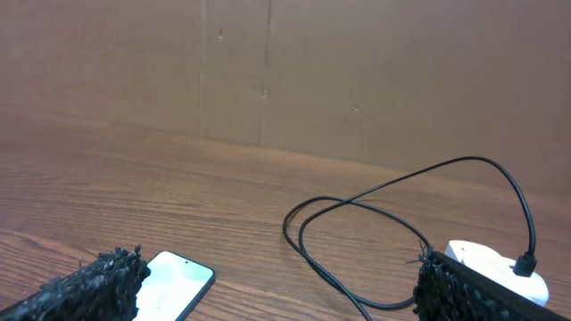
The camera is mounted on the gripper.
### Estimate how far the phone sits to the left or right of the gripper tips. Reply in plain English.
About 107 mm left, I think.

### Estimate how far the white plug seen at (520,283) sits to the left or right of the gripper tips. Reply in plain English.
About 223 mm right, I think.

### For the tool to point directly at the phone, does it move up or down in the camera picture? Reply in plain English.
In the picture, down.

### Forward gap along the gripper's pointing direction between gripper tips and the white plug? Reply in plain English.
127 mm or so.

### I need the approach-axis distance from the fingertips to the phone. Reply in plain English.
I'd say 145 mm.

